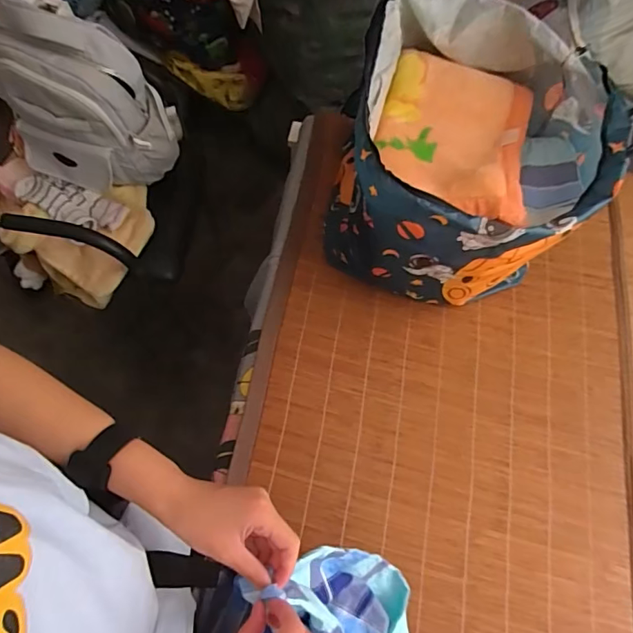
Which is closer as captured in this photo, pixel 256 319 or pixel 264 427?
pixel 264 427

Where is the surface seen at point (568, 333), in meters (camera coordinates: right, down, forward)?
(0.512, 0.036, 0.992)

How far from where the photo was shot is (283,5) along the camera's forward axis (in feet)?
4.55

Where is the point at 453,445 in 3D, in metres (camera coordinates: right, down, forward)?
(0.255, 0.243, 0.893)

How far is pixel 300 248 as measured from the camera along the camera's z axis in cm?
105.9

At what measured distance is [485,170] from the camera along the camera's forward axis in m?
0.82

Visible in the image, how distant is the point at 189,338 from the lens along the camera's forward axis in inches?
60.85

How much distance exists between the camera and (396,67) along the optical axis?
0.92 meters

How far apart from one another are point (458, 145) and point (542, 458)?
0.60 m

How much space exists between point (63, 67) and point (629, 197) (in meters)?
1.21

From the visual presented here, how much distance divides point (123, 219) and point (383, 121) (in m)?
0.62

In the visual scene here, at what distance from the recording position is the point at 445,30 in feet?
3.04

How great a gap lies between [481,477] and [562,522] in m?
0.15

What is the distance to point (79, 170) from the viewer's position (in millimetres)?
1093

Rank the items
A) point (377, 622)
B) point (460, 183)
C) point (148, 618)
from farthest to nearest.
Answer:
point (460, 183) > point (377, 622) > point (148, 618)

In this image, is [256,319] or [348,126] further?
[348,126]

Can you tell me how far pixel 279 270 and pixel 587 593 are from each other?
2.695 feet

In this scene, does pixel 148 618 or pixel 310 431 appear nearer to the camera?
pixel 148 618

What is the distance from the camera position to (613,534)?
830 millimetres

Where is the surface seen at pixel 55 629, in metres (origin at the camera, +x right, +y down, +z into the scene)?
(-0.154, 0.184, 0.266)

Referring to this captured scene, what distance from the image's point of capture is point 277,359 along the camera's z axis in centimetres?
93.5

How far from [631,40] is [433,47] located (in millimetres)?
740

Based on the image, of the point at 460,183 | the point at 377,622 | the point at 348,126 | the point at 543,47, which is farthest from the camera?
the point at 348,126
